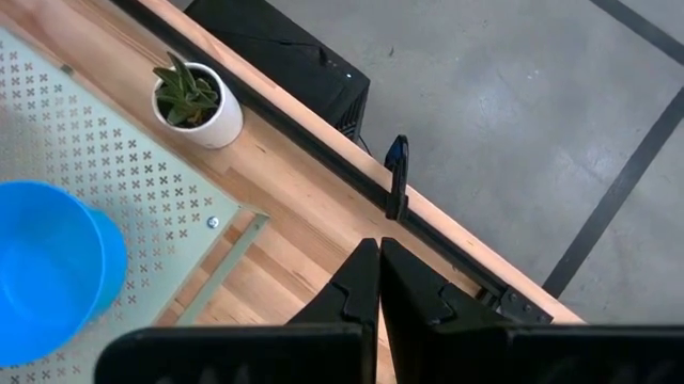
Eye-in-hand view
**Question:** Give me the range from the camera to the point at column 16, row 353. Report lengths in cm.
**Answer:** 22.7 cm

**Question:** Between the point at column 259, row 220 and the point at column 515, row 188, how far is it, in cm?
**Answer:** 112.4 cm

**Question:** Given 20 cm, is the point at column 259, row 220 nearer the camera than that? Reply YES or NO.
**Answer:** NO

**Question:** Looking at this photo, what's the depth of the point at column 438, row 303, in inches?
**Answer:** 2.5 in

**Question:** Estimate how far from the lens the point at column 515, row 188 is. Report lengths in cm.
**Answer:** 127.3 cm

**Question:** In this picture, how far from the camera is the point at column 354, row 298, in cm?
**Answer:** 6.6 cm

